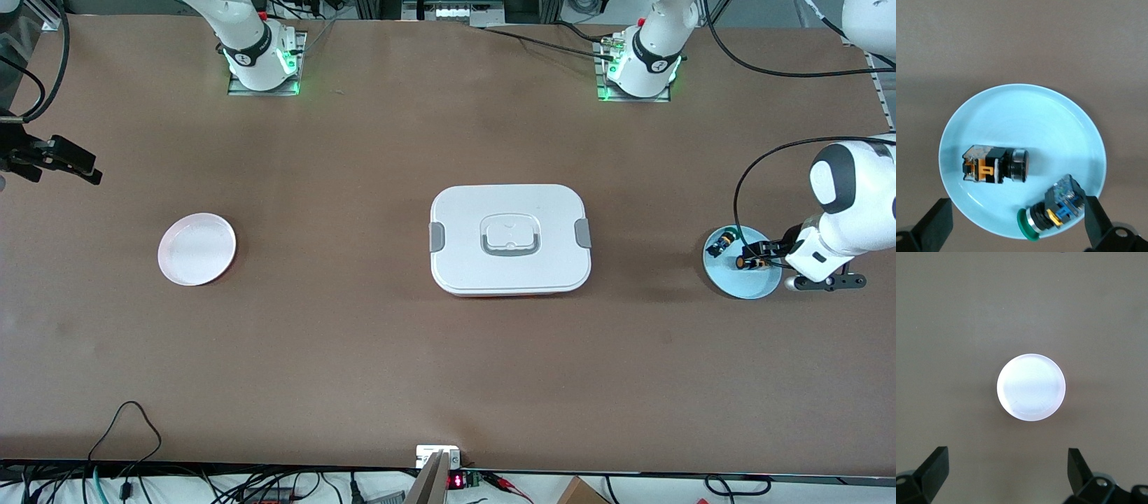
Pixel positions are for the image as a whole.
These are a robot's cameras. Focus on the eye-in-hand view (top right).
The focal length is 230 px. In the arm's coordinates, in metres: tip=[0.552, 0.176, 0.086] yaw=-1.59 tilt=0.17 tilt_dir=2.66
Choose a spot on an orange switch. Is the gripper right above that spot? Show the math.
Orange switch: at (994, 164)
Going straight down, the gripper lands at: (1030, 155)
Error right in the picture ~ -0.034 m
Error up in the picture ~ -0.001 m
Picture right, in the arm's axes = (cos(yaw), sin(yaw)) = (cos(-1.59), sin(-1.59)) = (-0.019, -1.000)
Picture up, in the arm's axes = (-sin(yaw), cos(yaw)) = (1.000, -0.019)
Move = error right * picture right + error up * picture up = -0.034 * (-0.019, -1.000) + (-0.001) * (1.000, -0.019) = (0.000, 0.034) m
New position = tip + move = (0.552, 0.176) + (0.000, 0.034) = (0.552, 0.210) m
Distance to move = sqrt(0.000**2 + 0.034**2) = 0.034 m
Lined up (within 0.02 m)? 0.034 >= 0.02, so no
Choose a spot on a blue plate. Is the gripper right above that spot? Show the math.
Blue plate: at (1020, 111)
Going straight down, the gripper lands at: (1030, 155)
Error right in the picture ~ -0.011 m
Error up in the picture ~ 0.046 m
Picture right, in the arm's axes = (cos(yaw), sin(yaw)) = (cos(-1.59), sin(-1.59)) = (-0.019, -1.000)
Picture up, in the arm's axes = (-sin(yaw), cos(yaw)) = (1.000, -0.019)
Move = error right * picture right + error up * picture up = -0.011 * (-0.019, -1.000) + 0.046 * (1.000, -0.019) = (0.046, 0.010) m
New position = tip + move = (0.552, 0.176) + (0.046, 0.010) = (0.598, 0.186) m
Distance to move = sqrt(0.046**2 + 0.010**2) = 0.047 m
Lined up (within 0.02 m)? 0.047 >= 0.02, so no
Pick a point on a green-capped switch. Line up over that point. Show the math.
Green-capped switch: at (1050, 209)
Going straight down, the gripper lands at: (1030, 155)
Error right in the picture ~ 0.023 m
Error up in the picture ~ -0.054 m
Picture right, in the arm's axes = (cos(yaw), sin(yaw)) = (cos(-1.59), sin(-1.59)) = (-0.019, -1.000)
Picture up, in the arm's axes = (-sin(yaw), cos(yaw)) = (1.000, -0.019)
Move = error right * picture right + error up * picture up = 0.023 * (-0.019, -1.000) + (-0.054) * (1.000, -0.019) = (-0.054, -0.022) m
New position = tip + move = (0.552, 0.176) + (-0.054, -0.022) = (0.498, 0.154) m
Distance to move = sqrt((-0.054)**2 + (-0.022)**2) = 0.058 m
Lined up already (within 0.02 m)? 0.058 >= 0.02, so no
